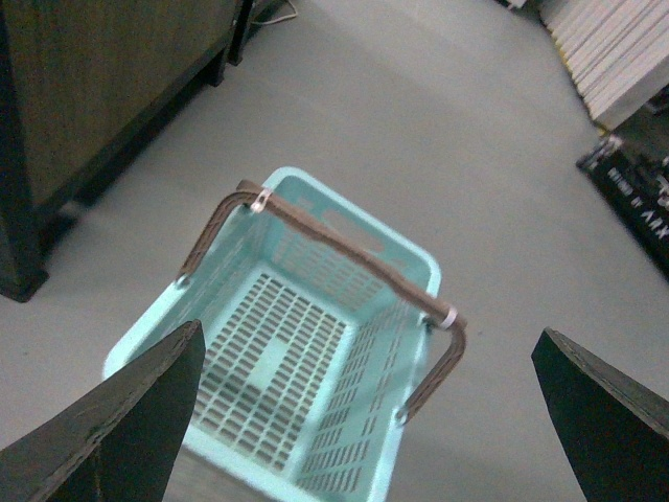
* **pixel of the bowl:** Not found
